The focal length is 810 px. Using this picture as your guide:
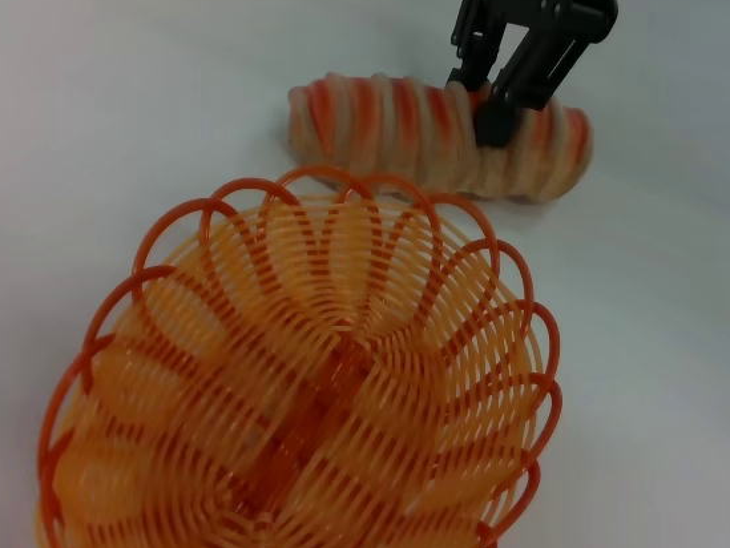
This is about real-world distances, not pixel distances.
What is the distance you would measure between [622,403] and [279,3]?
0.922ft

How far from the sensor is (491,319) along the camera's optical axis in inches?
11.09

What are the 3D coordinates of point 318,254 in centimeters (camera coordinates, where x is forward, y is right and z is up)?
(29.0, -1.7, 0.7)

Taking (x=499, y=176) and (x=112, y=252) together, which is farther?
(x=499, y=176)

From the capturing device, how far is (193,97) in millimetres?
373

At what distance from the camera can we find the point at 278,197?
0.278 m

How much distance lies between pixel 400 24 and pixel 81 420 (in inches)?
12.73

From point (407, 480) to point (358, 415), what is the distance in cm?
2.6

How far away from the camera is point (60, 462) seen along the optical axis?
20.1 centimetres

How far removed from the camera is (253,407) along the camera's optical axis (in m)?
0.253

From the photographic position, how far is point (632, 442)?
0.970ft

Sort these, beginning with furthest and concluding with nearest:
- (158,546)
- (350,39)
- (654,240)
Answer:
(350,39) > (654,240) > (158,546)

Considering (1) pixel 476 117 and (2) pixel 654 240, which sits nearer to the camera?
(1) pixel 476 117

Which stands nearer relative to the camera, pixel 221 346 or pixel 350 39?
pixel 221 346

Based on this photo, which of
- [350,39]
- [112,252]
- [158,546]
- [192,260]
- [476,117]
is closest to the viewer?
[158,546]

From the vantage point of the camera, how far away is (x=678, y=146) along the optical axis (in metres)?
0.443

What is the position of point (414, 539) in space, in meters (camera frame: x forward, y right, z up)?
(0.229, 0.014, -0.075)

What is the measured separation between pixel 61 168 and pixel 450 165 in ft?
0.518

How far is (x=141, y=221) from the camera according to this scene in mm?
312

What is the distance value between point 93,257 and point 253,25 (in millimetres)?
185

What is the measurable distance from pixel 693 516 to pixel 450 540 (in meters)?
0.109

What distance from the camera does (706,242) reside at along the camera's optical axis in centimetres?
39.0

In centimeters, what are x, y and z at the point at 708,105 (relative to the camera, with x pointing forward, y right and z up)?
(48.2, 19.8, 9.7)
